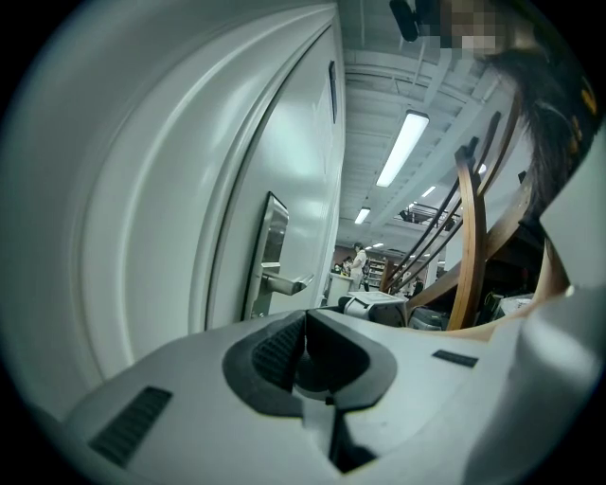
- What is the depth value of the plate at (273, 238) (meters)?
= 0.215
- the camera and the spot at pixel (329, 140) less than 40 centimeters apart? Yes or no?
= no
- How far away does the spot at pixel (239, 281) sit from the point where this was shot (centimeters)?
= 16.7
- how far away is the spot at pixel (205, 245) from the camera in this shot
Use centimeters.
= 11.2
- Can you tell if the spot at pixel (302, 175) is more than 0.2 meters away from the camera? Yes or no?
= yes
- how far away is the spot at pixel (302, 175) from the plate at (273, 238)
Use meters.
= 0.193
